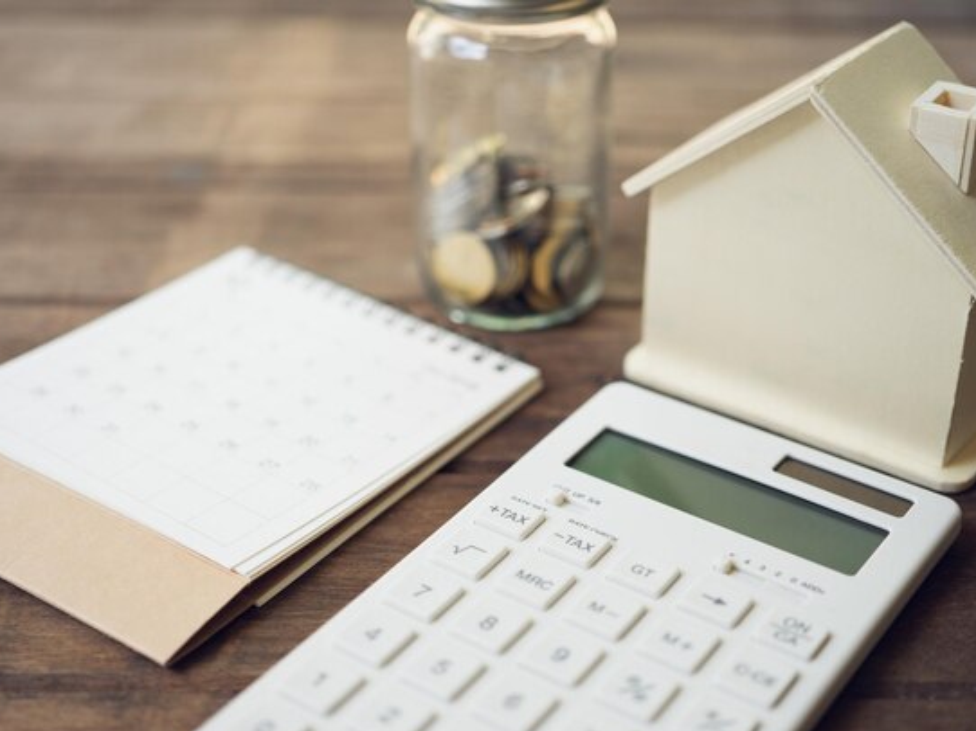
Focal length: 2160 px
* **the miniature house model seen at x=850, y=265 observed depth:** 55.1 centimetres
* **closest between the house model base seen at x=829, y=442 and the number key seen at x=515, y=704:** the number key
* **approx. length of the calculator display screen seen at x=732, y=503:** 7.6 centimetres
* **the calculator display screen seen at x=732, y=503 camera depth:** 53.7 centimetres
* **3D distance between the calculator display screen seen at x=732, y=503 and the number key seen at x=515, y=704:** 9.0 centimetres
